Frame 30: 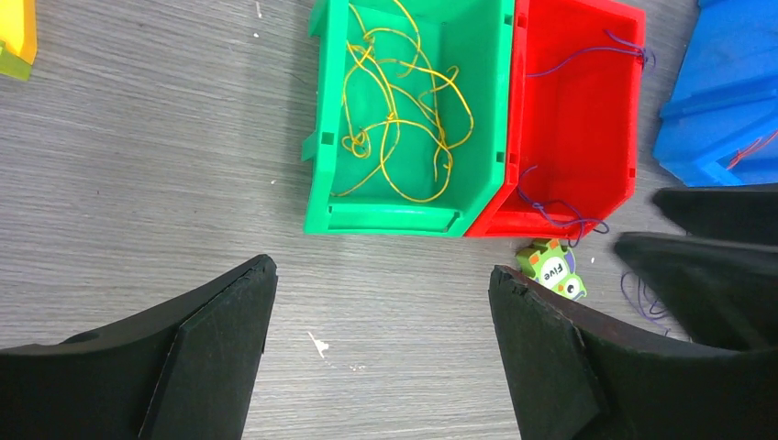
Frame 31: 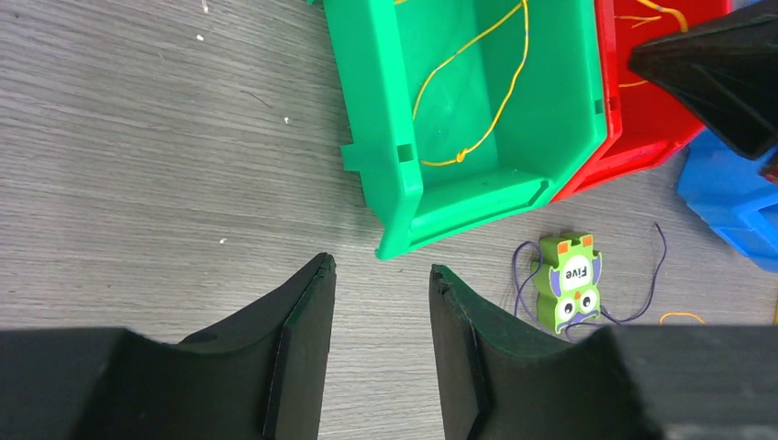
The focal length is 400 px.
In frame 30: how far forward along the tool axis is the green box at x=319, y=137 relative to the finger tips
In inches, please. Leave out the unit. 4
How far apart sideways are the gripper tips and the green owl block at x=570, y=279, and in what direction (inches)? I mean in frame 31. right by 5
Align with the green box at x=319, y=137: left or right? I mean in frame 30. left
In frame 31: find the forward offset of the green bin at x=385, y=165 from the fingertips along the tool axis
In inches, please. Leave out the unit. 2
